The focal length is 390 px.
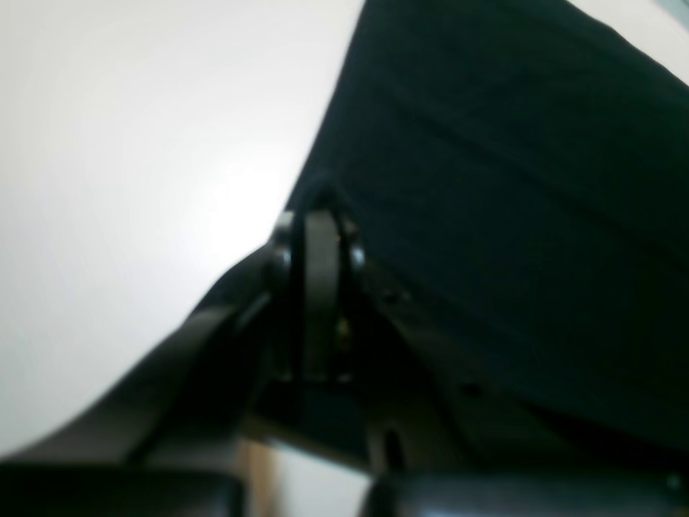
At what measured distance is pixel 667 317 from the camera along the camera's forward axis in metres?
0.262

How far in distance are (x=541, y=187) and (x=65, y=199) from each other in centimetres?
26.6

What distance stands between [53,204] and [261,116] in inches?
4.19

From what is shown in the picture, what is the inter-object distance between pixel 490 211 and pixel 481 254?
3.0 cm

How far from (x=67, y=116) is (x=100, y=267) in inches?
2.97

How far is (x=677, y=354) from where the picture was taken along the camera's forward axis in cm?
25.5

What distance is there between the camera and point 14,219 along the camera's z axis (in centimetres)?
14.6

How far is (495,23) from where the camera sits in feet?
0.997

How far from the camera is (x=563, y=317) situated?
0.233 meters

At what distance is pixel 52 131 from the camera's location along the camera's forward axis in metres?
0.162

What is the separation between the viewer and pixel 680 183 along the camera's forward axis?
31.2 cm

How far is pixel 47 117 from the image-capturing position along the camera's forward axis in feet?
0.537

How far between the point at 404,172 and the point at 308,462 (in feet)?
0.520

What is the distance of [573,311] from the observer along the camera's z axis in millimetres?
238

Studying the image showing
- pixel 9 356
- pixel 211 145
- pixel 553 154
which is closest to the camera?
pixel 9 356

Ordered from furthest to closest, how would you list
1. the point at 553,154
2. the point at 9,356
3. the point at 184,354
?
the point at 553,154
the point at 9,356
the point at 184,354

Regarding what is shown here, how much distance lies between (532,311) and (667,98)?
0.838ft

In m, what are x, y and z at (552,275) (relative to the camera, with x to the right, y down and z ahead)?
(0.121, 0.010, 0.241)

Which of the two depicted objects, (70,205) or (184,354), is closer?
(184,354)

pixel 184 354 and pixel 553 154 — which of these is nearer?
pixel 184 354

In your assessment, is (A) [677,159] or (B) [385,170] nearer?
(B) [385,170]

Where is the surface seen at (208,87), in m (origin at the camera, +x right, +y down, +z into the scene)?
(-0.071, -0.089, 0.198)

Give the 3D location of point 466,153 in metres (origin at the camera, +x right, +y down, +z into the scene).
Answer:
(0.074, -0.065, 0.250)
